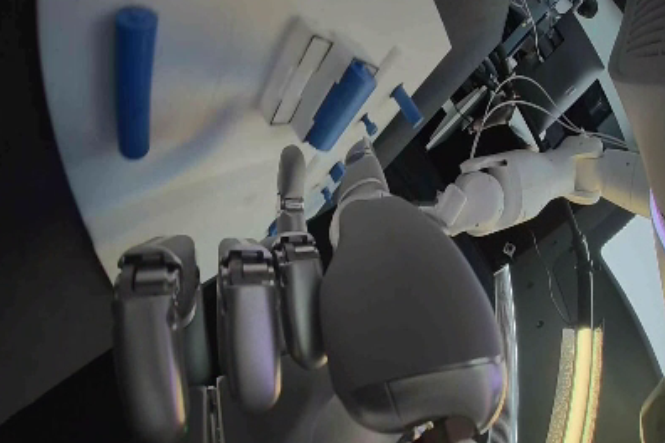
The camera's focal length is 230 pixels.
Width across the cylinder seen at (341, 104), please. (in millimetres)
23 mm

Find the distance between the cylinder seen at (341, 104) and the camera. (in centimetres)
14.3 cm

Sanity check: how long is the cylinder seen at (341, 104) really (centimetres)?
6.1 cm

